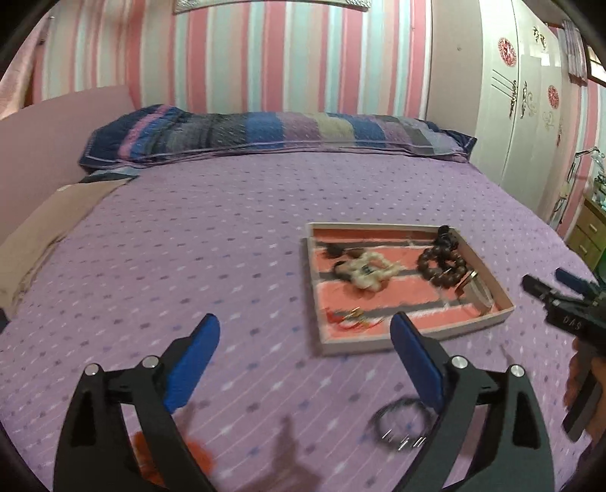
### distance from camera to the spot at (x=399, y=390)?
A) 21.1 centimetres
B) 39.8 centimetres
A)

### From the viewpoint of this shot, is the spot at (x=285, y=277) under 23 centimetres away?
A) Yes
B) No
B)

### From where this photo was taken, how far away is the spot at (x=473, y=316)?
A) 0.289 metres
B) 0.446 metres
A)

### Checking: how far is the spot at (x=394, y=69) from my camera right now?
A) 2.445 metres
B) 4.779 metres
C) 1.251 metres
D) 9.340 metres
C)

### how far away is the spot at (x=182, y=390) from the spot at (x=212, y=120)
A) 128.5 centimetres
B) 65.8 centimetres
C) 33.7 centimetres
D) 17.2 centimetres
A)

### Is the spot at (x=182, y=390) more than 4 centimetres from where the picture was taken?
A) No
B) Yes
B)

